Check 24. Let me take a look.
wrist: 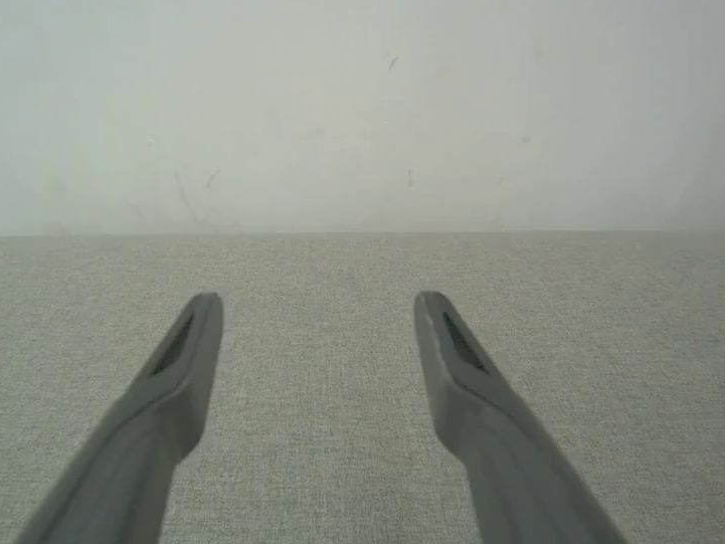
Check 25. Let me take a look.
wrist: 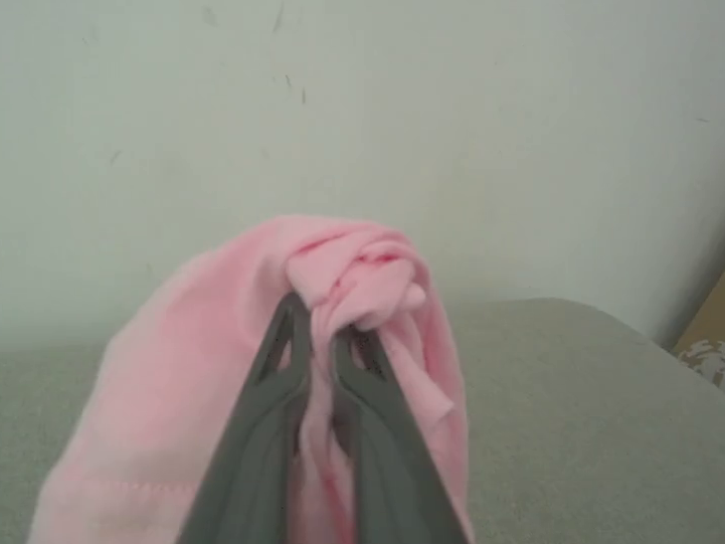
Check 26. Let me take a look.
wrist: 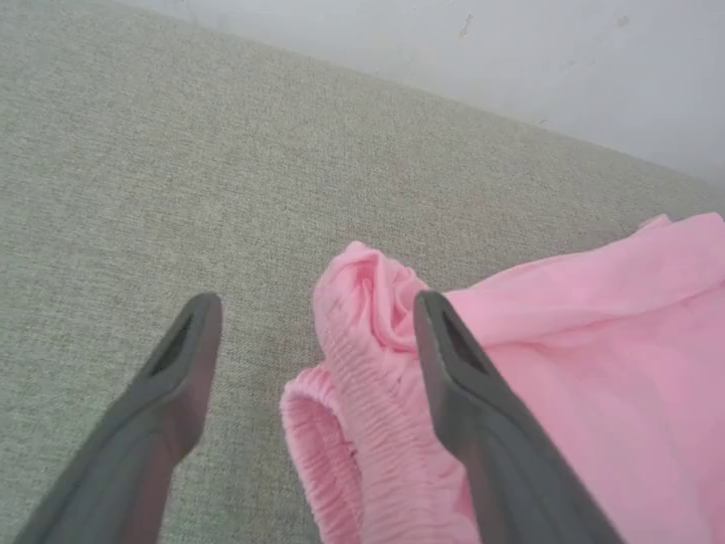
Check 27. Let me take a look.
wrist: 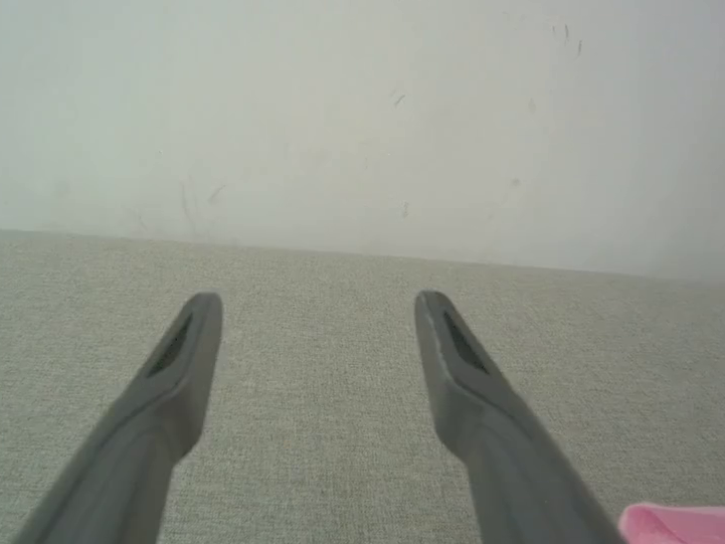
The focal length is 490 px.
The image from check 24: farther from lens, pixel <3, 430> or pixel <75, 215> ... pixel <75, 215>
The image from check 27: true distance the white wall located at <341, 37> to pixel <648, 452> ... 46.0 cm
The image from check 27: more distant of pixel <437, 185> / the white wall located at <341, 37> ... pixel <437, 185>
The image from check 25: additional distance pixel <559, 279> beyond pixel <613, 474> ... 42.5 cm
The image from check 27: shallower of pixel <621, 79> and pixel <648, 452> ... pixel <648, 452>
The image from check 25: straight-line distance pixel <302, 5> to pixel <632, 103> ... 48.8 cm
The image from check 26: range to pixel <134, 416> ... 7.2 cm
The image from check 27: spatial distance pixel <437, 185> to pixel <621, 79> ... 23.0 cm
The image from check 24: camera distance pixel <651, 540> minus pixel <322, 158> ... -34.3 cm
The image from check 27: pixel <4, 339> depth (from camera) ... 30.0 cm
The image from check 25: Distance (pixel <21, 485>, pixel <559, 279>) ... 76.2 cm
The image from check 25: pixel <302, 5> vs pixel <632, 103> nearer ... pixel <302, 5>
